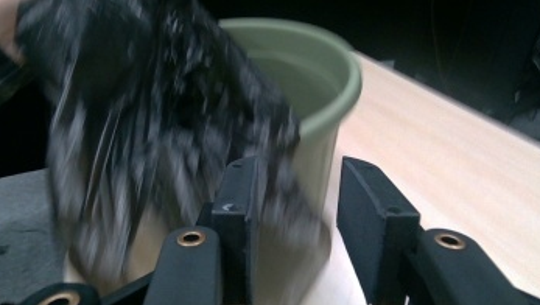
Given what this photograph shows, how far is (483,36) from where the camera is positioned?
145.6 cm

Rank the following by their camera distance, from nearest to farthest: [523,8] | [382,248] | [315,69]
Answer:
[382,248], [315,69], [523,8]

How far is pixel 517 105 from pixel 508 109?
11.8 centimetres

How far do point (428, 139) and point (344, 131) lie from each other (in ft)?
0.39

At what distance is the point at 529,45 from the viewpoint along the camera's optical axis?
137.7 centimetres

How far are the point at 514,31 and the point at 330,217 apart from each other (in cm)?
146.2

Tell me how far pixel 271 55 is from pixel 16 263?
130.3 centimetres

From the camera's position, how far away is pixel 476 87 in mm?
1591

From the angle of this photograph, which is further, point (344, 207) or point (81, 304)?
point (344, 207)

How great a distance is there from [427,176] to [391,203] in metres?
0.39

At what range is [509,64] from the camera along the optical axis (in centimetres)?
145.4

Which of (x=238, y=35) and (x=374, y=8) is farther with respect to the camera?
(x=374, y=8)

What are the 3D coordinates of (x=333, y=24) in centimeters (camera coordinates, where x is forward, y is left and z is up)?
(148.6, -27.8, 56.0)

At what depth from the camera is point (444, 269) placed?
6.0 cm

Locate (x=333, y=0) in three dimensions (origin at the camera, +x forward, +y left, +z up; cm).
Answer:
(142.4, -26.6, 63.4)

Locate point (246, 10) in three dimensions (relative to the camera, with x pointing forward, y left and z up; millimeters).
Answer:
(1266, 87, 531)

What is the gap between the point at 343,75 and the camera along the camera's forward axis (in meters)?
0.26

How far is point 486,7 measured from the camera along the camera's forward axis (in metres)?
1.40

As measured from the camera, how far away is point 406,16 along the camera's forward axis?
160.3 centimetres

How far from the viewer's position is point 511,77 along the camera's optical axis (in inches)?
58.13

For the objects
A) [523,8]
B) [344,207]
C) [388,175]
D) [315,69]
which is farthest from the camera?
[523,8]

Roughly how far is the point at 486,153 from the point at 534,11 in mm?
1238

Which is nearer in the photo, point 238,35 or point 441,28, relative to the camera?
point 238,35
